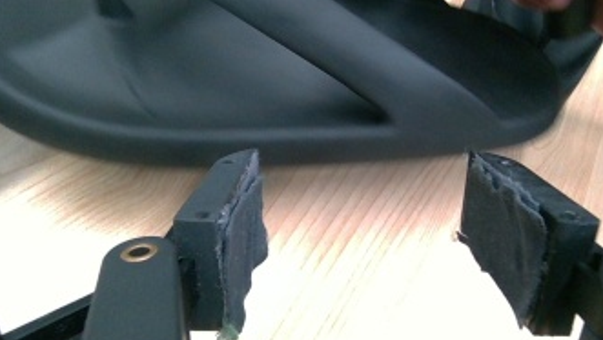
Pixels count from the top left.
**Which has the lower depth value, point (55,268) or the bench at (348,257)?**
Point (55,268)

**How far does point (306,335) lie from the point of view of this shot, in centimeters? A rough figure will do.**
18 centimeters

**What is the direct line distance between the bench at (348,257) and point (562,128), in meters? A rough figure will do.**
0.21 meters

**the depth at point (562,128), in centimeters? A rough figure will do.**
29 centimeters

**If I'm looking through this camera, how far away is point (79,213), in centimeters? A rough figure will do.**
18 centimeters

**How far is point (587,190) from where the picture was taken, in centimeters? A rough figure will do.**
27 centimeters

